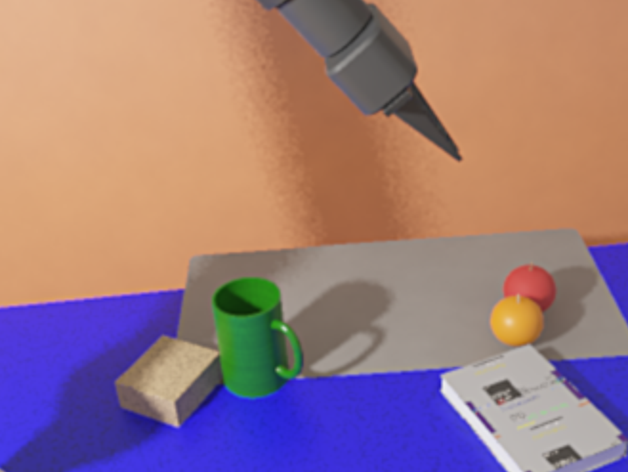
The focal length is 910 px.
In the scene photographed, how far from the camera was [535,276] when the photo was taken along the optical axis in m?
1.10

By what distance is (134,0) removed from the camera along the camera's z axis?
4.397ft

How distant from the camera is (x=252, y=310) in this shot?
41.65 inches

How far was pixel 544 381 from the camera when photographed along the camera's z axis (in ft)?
3.25

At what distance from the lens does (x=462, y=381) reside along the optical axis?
3.275 feet

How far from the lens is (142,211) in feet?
5.00

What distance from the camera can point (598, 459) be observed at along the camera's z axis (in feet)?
2.97

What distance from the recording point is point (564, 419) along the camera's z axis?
93.8 centimetres
